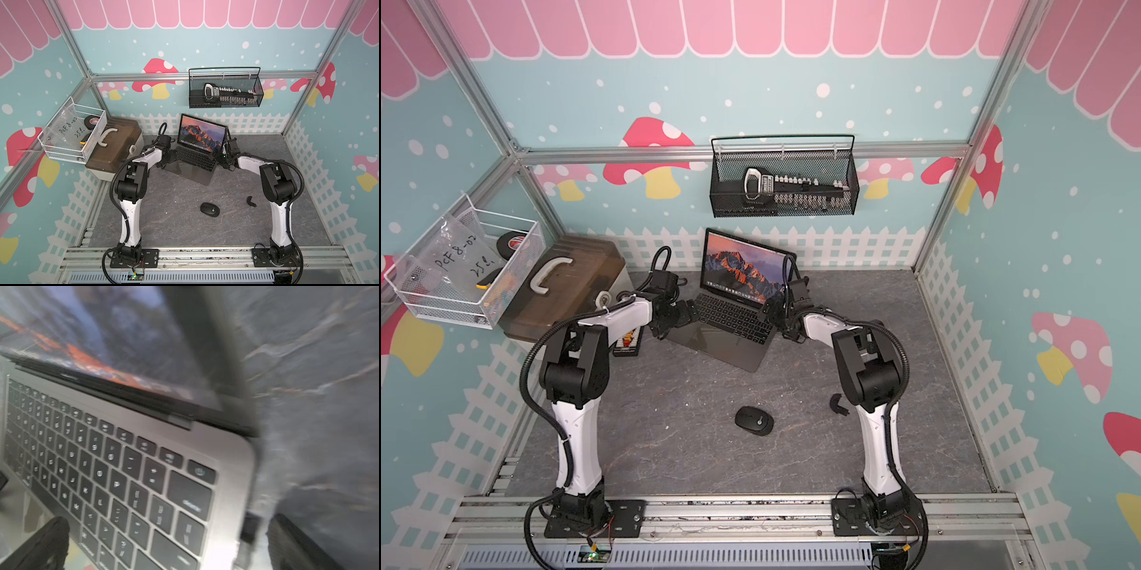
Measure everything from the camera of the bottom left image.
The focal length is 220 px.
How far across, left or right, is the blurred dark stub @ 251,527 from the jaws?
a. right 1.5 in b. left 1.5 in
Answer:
a
